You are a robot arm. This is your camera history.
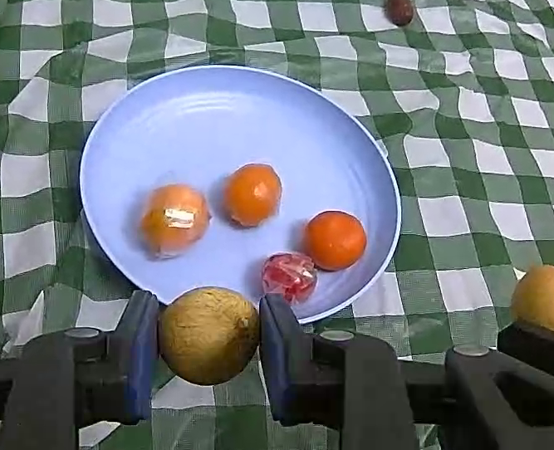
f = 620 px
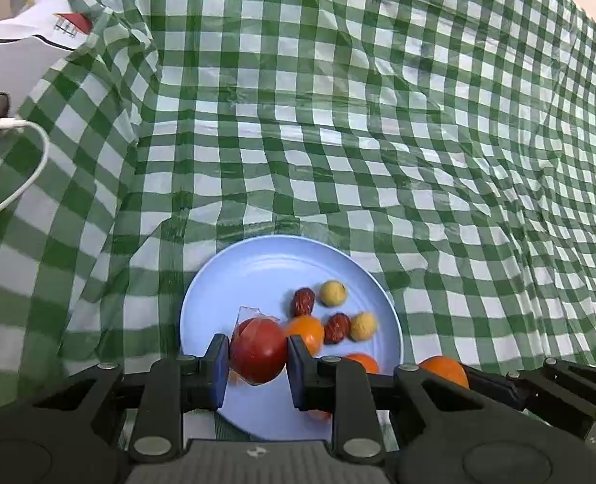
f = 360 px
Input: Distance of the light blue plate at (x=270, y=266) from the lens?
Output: 345 mm
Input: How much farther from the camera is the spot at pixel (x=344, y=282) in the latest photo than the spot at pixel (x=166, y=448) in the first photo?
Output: 64 mm
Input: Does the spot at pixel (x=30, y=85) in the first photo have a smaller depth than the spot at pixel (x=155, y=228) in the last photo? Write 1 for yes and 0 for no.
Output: 0
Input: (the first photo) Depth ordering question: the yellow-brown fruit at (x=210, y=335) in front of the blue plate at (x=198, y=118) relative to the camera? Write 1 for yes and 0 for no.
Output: 1
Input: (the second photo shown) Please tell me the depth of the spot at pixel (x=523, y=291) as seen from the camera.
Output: 419 mm
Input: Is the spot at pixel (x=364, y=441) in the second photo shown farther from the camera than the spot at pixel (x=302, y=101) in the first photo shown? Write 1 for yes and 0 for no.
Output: 0
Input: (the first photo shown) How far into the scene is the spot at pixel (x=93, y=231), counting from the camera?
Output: 329 mm
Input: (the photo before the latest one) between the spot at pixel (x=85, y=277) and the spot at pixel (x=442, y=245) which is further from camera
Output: the spot at pixel (x=442, y=245)
